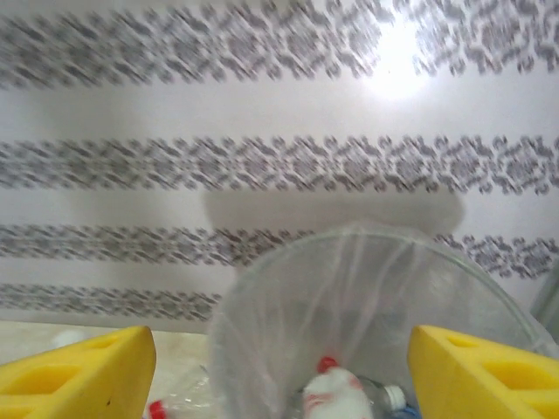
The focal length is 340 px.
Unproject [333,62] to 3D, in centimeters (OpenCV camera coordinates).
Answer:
(5.3, -15.0, 34.1)

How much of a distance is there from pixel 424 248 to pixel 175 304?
1.369 feet

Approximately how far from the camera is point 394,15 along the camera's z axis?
31.1 centimetres

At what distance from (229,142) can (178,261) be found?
0.723 feet

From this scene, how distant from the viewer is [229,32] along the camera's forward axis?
1.106ft

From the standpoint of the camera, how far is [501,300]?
303 mm

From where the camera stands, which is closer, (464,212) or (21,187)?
(464,212)

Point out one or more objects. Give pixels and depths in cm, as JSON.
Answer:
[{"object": "red-capped bottle", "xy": [332, 388], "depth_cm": 41.3}]

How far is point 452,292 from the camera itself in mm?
343

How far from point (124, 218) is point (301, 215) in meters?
0.255

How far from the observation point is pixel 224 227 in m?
0.479

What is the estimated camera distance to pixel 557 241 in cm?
42.2

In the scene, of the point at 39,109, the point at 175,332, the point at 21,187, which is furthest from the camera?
the point at 175,332

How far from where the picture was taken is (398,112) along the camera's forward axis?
0.361 meters

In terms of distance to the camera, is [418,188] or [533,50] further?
[418,188]

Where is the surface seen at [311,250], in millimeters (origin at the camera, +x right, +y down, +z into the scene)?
(35, 41, 384)

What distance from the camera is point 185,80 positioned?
0.369m

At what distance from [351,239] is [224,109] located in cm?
20.4
